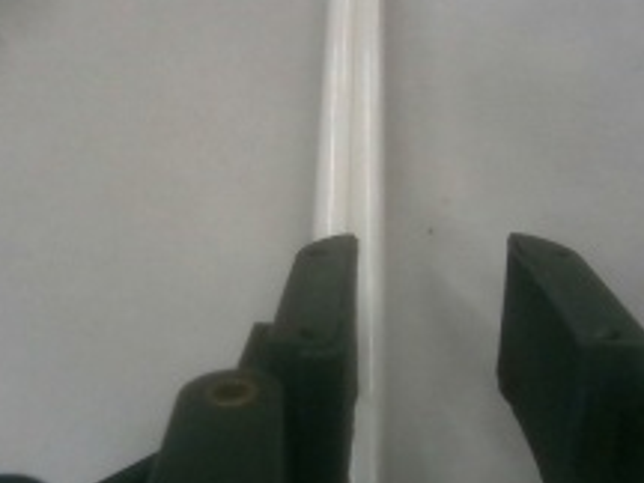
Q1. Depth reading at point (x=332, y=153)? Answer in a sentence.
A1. By my estimate, point (x=332, y=153) is 14.3 cm from the camera.

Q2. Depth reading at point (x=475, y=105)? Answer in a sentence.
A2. By my estimate, point (x=475, y=105) is 14.1 cm from the camera.

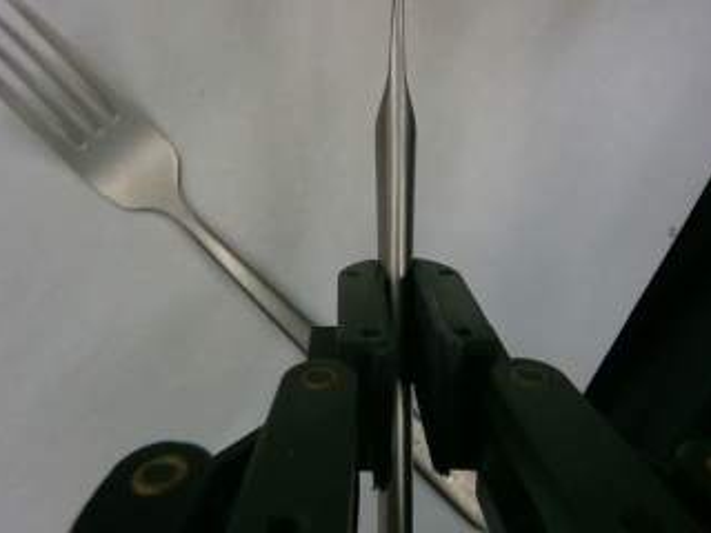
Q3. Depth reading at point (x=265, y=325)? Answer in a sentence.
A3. By my estimate, point (x=265, y=325) is 13.6 cm from the camera.

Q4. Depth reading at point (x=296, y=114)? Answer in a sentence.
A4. By my estimate, point (x=296, y=114) is 14.1 cm from the camera.

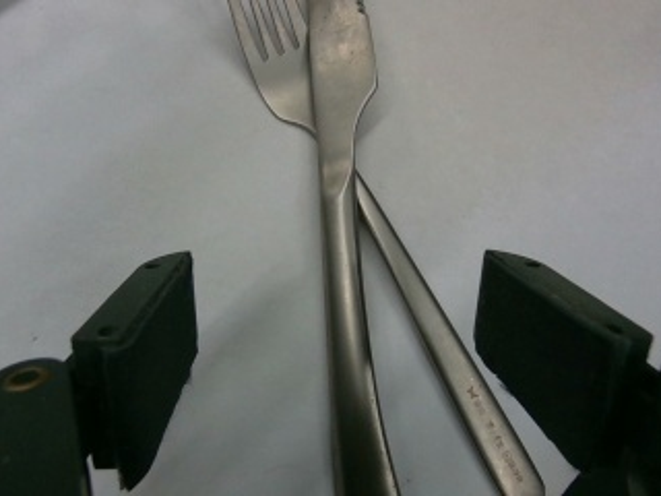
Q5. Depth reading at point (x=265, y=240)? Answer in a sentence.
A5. By my estimate, point (x=265, y=240) is 13.8 cm from the camera.

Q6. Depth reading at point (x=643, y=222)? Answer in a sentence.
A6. By my estimate, point (x=643, y=222) is 16.0 cm from the camera.

